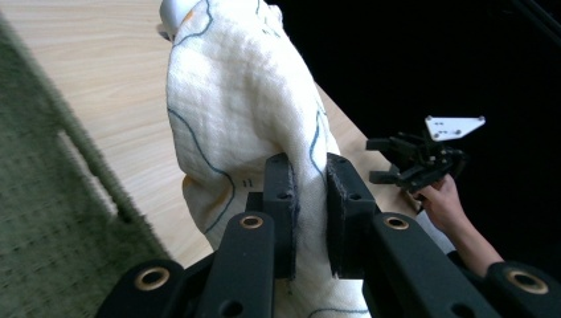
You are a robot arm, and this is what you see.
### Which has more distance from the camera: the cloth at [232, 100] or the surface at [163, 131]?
the surface at [163, 131]

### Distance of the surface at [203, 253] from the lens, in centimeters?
29.7 cm

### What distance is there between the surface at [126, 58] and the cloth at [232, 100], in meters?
0.360 m

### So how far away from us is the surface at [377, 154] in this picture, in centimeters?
59.7 cm

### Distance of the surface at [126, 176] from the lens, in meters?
0.298 m

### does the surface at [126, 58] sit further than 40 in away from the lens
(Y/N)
N

